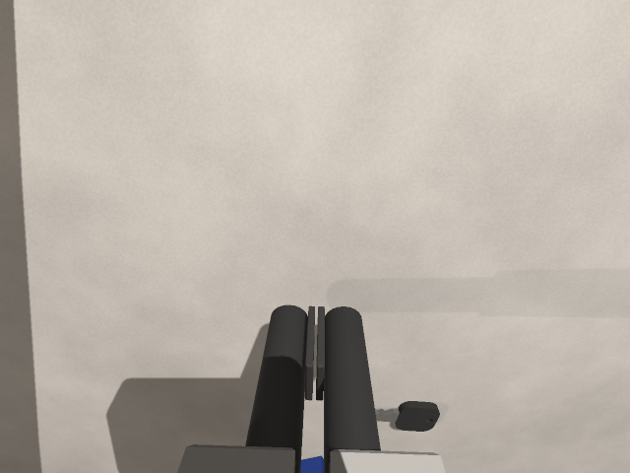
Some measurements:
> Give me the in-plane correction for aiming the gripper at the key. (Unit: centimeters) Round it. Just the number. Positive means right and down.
(5, 8)
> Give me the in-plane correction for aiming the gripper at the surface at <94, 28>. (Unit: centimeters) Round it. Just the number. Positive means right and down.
(-6, -9)
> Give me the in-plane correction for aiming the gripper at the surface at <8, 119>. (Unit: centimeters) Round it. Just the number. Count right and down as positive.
(-9, -7)
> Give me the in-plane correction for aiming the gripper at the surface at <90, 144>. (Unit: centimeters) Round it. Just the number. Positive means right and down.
(-7, -6)
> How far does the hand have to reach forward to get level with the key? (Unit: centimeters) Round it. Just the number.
1
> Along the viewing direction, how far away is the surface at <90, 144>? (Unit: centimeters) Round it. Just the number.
10
